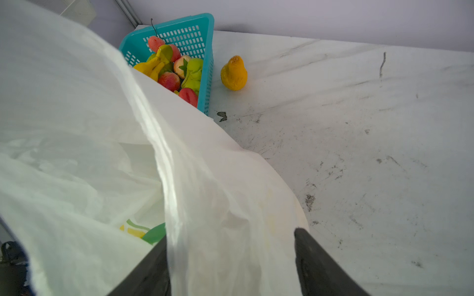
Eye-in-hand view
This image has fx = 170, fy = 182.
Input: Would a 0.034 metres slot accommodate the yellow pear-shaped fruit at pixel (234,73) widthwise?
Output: No.
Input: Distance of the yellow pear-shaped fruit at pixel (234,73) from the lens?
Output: 37.5 centimetres.
